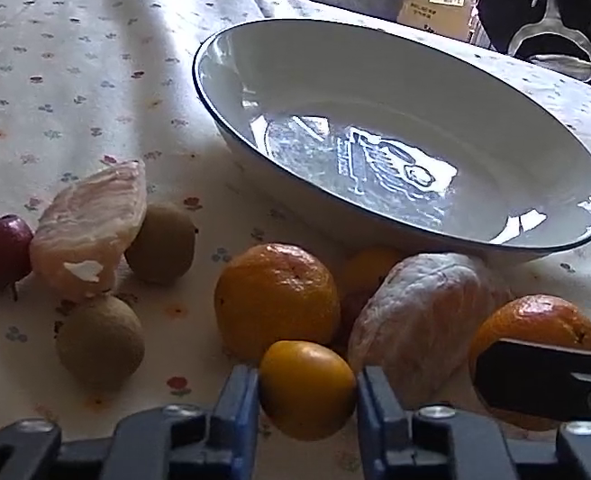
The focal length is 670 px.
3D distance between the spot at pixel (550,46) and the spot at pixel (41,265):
118 centimeters.
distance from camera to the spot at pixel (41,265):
19 centimeters.
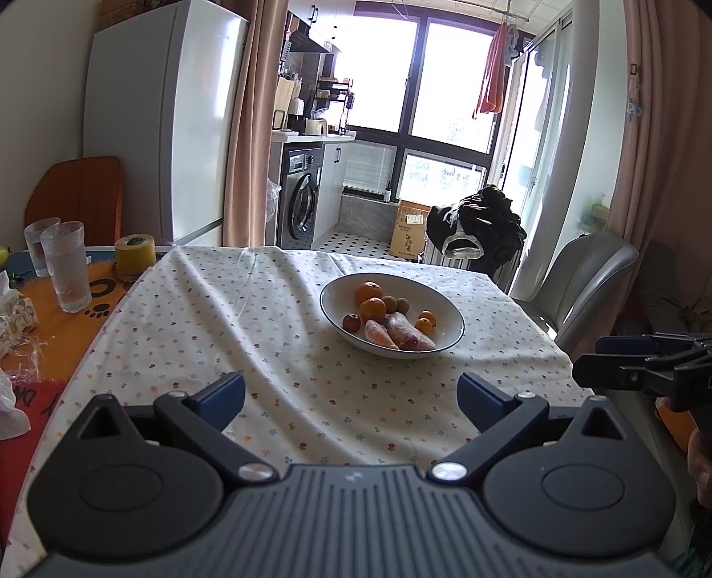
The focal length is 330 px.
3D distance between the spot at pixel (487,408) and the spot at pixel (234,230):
136 centimeters.
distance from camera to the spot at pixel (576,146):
104 centimeters.
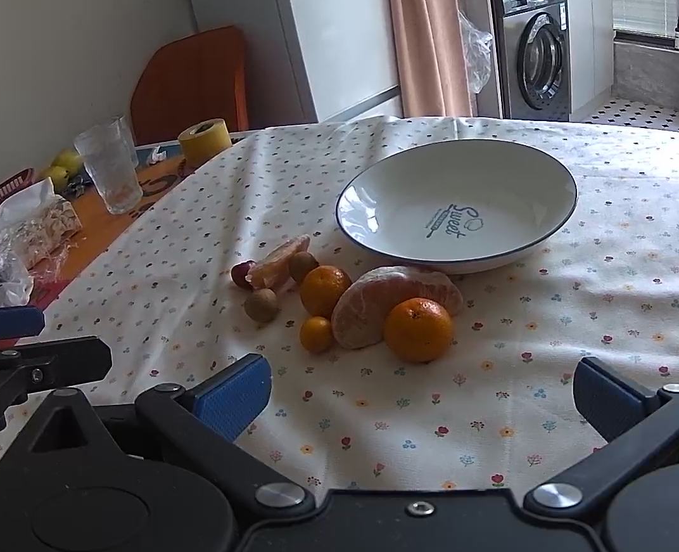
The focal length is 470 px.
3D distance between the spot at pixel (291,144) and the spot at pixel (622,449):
65 centimeters.
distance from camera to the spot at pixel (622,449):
6 centimeters.
